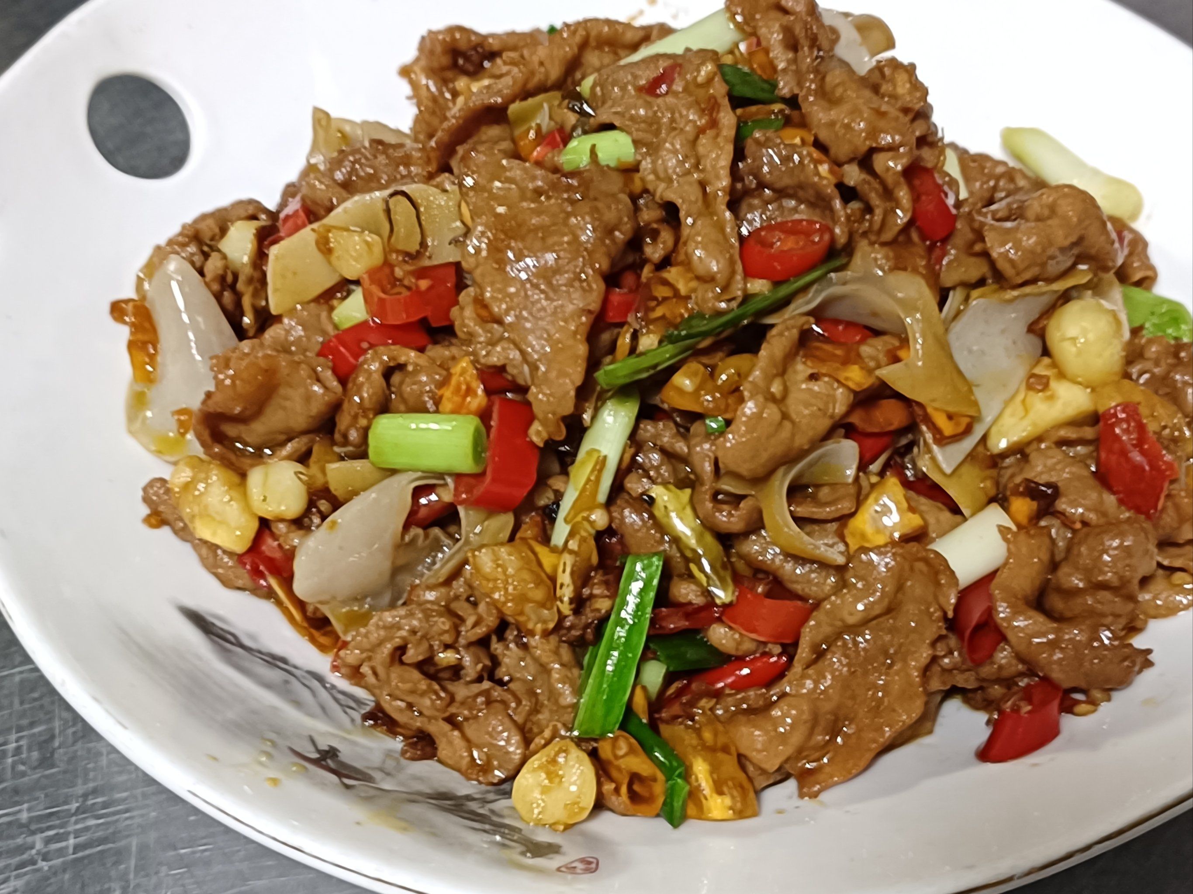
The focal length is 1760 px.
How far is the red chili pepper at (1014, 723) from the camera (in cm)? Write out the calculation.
Opposite edges: (1059, 686), (985, 762)
True span ≈ 2.2 cm
Span in the image = √((1059 - 985)² + (762 - 686)²) = 106 px
Depth = focal length × true span / span in the image = 1760 × 2.2 / 106 = 36.5 cm
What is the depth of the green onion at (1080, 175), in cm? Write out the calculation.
Opposite edges: (1001, 130), (1139, 213)
True span ≈ 4.1 cm
Span in the image = √((1139 - 1001)² + (213 - 130)²) = 161 px
Depth = focal length × true span / span in the image = 1760 × 4.1 / 161 = 44.8 cm
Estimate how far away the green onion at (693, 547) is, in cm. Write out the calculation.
Opposite edges: (662, 484), (728, 604)
True span ≈ 2.9 cm
Span in the image = √((728 - 662)² + (604 - 484)²) = 137 px
Depth = focal length × true span / span in the image = 1760 × 2.9 / 137 = 37.3 cm
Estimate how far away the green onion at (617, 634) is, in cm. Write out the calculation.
Opposite edges: (652, 553), (591, 737)
True span ≈ 4.0 cm
Span in the image = √((652 - 591)² + (737 - 553)²) = 194 px
Depth = focal length × true span / span in the image = 1760 × 4.0 / 194 = 36.3 cm
